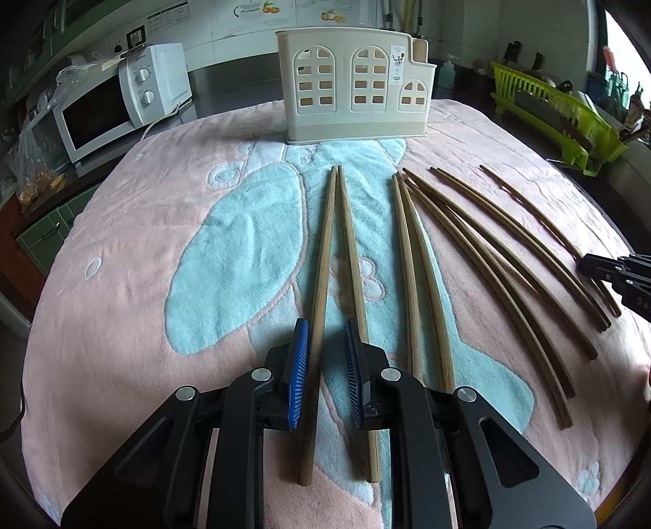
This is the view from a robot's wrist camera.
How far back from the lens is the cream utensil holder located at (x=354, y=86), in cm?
23.3 cm, roughly.

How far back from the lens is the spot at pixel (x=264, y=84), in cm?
72.7 cm, roughly.

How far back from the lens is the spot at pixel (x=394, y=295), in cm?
14.5 cm, roughly.

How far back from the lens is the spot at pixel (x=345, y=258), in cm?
16.4 cm, roughly.

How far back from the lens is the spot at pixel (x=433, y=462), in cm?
4.1 cm, roughly.

